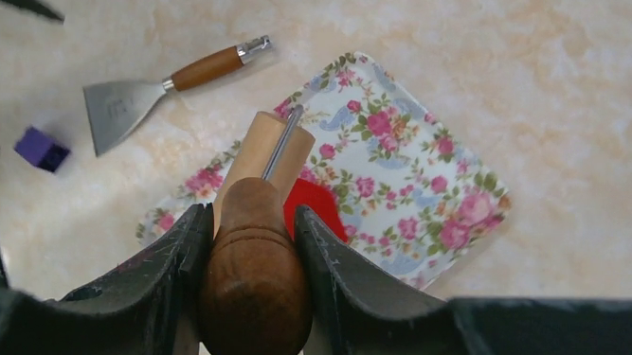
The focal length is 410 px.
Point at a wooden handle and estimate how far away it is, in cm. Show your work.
Location: (218, 63)
Opposite edges: (173, 83), (238, 56)
Size in the image = √((238 − 173)² + (83 − 56)²) = 70 px
Real size ≈ 7.5 cm
Depth = focal length × real size ÷ size in the image = 410 × 7.5 ÷ 70 = 43.9 cm
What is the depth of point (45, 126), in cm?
47.2
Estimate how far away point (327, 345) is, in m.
0.083
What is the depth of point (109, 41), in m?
0.488
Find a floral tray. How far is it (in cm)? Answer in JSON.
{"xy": [422, 198], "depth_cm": 37.8}
